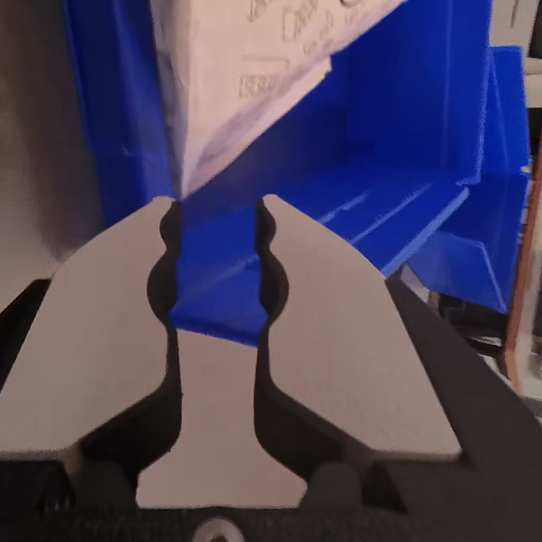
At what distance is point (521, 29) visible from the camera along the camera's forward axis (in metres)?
0.722

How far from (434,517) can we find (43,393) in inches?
2.25

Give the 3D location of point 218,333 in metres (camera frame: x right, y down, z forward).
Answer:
(-0.020, 0.021, 0.159)

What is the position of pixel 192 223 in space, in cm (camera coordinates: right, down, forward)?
(-4.6, -2.7, 24.1)

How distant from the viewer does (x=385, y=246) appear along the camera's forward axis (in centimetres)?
23.6

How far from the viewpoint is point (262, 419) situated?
0.079 meters

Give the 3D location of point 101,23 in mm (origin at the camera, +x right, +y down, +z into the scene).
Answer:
(-54, -78, 129)

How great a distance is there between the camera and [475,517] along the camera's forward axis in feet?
0.205

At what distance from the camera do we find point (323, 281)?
97 millimetres

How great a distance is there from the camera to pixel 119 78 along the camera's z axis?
133mm

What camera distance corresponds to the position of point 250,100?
6.26 inches

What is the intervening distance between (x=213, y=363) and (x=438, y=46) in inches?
11.06

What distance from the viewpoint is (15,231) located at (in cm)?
16.0

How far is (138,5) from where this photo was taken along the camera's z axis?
5.15 inches
